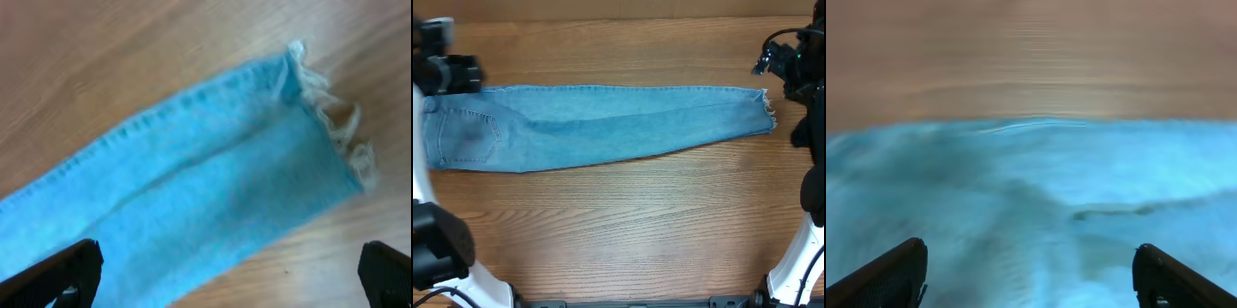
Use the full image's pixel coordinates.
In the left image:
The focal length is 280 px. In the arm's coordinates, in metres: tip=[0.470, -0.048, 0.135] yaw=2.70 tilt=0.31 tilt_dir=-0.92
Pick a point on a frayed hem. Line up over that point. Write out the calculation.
Frayed hem: pixel (335, 128)
Where the gripper would land: (278, 149)
Gap right in the picture ≈ 0.042 m
Gap up in the picture ≈ 0.019 m
Picture right, in the arm's axes = (cos(yaw), sin(yaw)) = (cos(2.70), sin(2.70)) = (-0.904, 0.427)
Picture up, in the arm's axes = (-sin(yaw), cos(yaw)) = (-0.427, -0.904)
Move = gap right * picture right + gap up * picture up = 0.042 * (-0.904, 0.427) + 0.019 * (-0.427, -0.904) = (-0.046, 0.001) m
Target = tip + move = (0.470, -0.048) + (-0.046, 0.001) = (0.424, -0.047) m
Length of the move = sqrt((-0.046)^2 + 0.001^2) = 0.046 m
Lined up before moving (within 0.02 m)? 0.046 >= 0.02, so no
